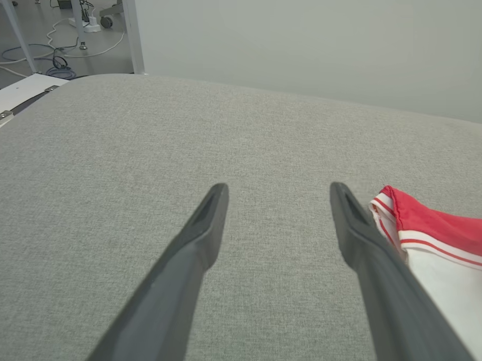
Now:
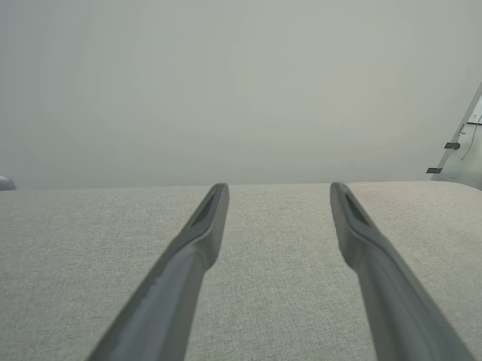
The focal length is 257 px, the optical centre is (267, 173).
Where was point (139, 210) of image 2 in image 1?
[270, 100]
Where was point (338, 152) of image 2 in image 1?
[429, 91]
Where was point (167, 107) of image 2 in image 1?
[281, 27]
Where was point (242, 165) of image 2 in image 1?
[333, 90]
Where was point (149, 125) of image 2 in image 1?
[263, 43]
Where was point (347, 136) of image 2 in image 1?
[442, 75]
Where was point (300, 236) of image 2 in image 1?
[392, 136]
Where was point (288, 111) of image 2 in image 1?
[389, 41]
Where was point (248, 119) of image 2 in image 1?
[349, 46]
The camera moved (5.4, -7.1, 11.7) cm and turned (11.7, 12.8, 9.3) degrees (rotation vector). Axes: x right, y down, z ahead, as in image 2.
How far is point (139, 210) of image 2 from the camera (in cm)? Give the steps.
Match in image 1: (270, 100)
Lens distortion: small
With the camera's turn undone = (270, 100) rotated by (-11.7, -12.8, -9.3) degrees = (205, 158)
Shift in x = 205 - 139 = 66 px
Pixels from centre = 205 - 267 = -62 px
Depth = (focal length · move right - pixels from centre · move ahead) / shift = (257 · 5.4 - (-62) · 11.7) / 66 = (1387.8 - (-725.4)) / 66 = 2113.2 / 66 = 32.0 cm
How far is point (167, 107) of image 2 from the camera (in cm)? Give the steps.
Match in image 1: (281, 27)
Lens distortion: small
With the camera's turn undone = (281, 27) rotated by (-11.7, -12.8, -9.3) degrees = (206, 92)
Shift in x = 206 - 167 = 39 px
Pixels from centre = 206 - 267 = -61 px
Depth = (focal length · move right - pixels from centre · move ahead) / shift = (257 · 5.4 - (-61) · 11.7) / 39 = (1387.8 - (-713.7)) / 39 = 2101.5 / 39 = 53.9 cm
